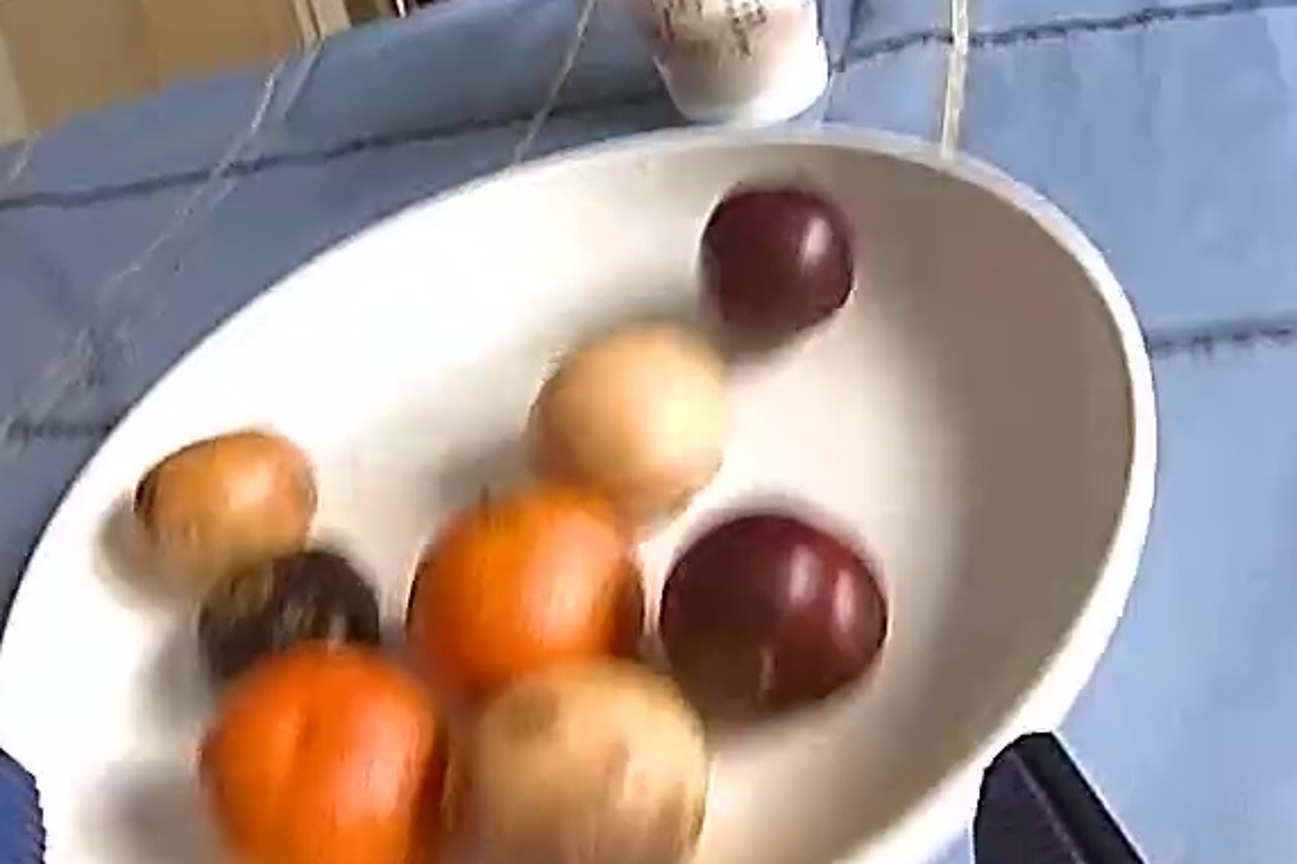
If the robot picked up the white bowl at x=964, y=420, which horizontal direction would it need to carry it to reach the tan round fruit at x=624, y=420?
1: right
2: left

2: left

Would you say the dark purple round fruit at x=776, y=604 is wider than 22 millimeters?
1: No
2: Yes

2: Yes

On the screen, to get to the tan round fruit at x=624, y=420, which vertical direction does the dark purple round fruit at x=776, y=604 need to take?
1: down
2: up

2: up

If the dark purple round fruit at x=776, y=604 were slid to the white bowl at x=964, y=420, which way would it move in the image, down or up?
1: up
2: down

1: up

